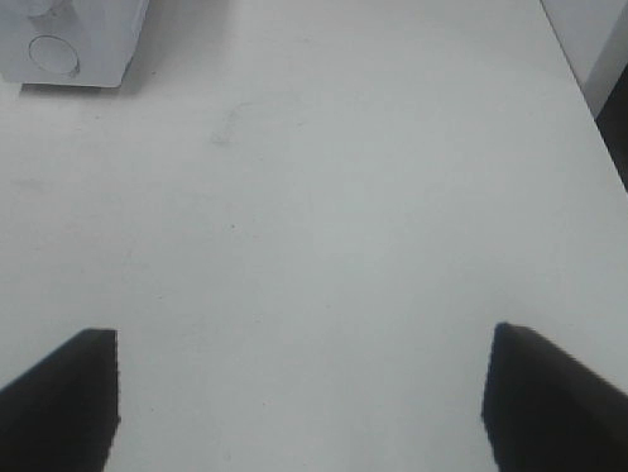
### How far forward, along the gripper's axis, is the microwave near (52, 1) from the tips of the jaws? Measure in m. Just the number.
0.359

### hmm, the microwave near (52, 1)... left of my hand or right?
left

